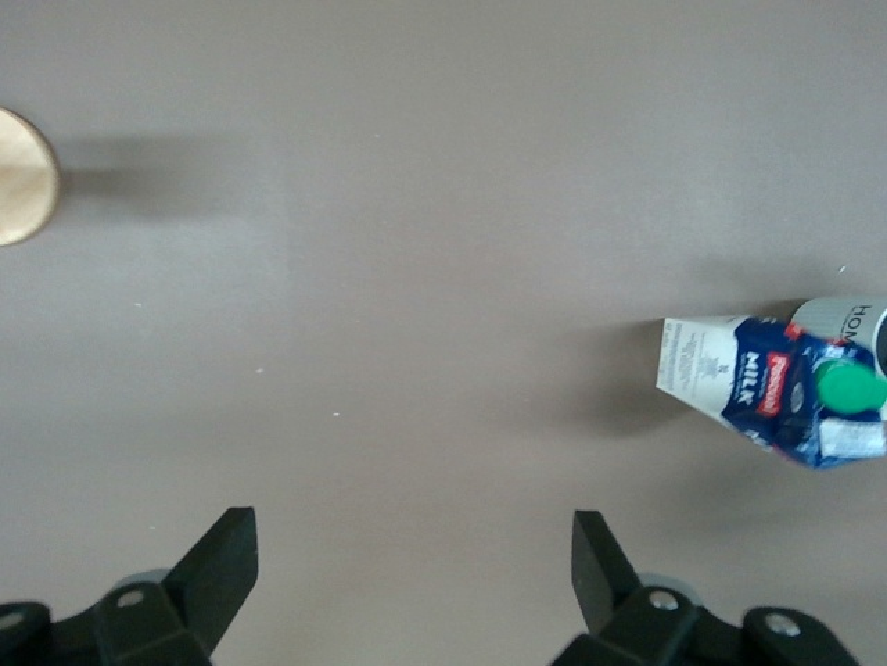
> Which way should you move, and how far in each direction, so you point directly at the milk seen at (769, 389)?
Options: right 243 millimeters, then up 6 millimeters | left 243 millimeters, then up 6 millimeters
right 243 millimeters, then up 6 millimeters
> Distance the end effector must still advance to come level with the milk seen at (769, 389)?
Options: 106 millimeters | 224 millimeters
224 millimeters
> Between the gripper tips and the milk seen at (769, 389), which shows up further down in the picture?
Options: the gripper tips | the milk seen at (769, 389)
the gripper tips
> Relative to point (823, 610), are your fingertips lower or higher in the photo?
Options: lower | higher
higher
